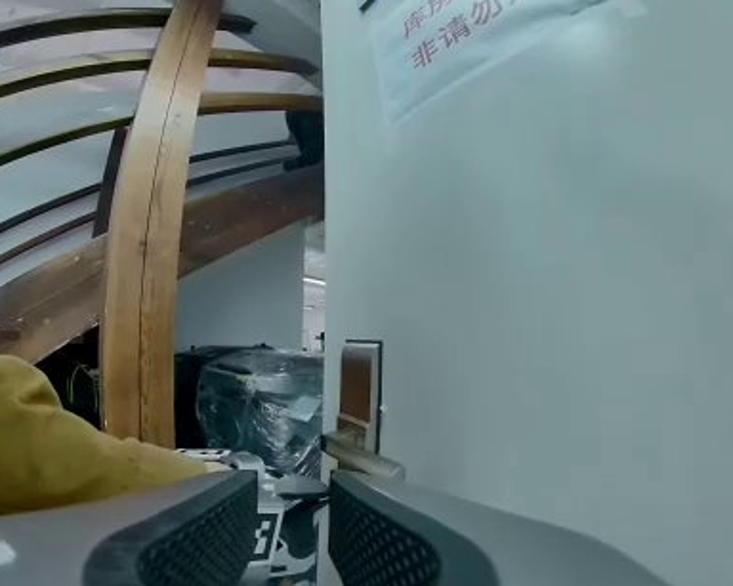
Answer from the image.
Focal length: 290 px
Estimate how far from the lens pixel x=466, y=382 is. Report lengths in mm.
256 millimeters
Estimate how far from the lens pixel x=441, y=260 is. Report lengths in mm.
306 millimeters
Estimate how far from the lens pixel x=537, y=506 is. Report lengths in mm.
177 millimeters
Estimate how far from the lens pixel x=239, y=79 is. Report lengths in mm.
839 millimeters
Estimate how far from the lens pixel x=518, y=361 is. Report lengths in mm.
226 millimeters
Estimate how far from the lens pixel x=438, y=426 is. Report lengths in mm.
264 millimeters
